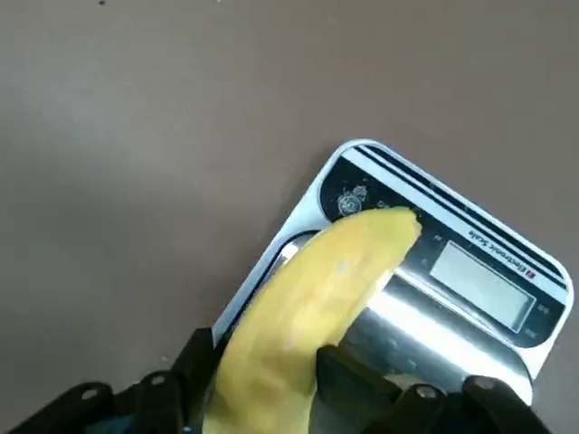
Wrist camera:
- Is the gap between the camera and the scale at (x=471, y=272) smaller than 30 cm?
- yes
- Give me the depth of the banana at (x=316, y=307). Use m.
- 0.130 m
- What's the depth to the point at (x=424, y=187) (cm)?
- 18.2 cm
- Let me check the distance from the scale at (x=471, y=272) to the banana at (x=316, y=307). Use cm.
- 9.5 cm
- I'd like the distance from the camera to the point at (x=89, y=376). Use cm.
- 17.6 cm
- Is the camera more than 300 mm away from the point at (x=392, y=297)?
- no
